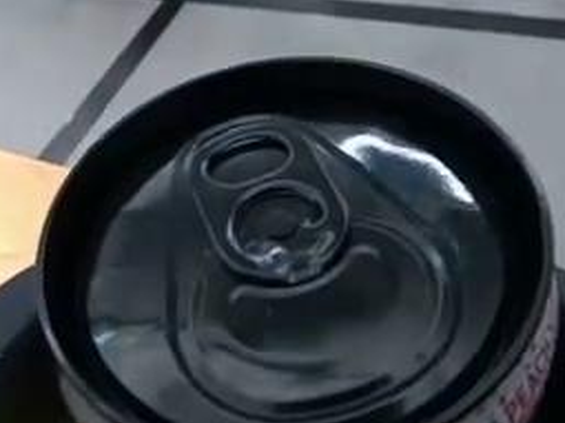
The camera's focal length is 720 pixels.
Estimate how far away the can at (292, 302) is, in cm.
7.5
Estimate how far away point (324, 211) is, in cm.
8.0
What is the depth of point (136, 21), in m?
1.83
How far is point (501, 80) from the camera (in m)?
1.44
